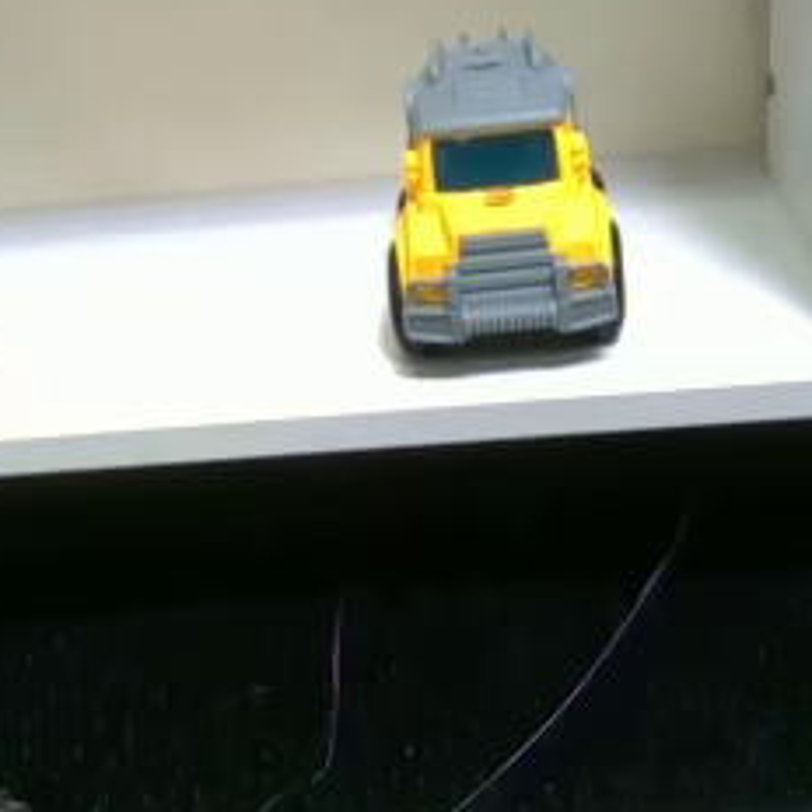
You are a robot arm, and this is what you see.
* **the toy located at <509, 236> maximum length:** 2.8 in.
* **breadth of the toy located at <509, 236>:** 2.0 in.
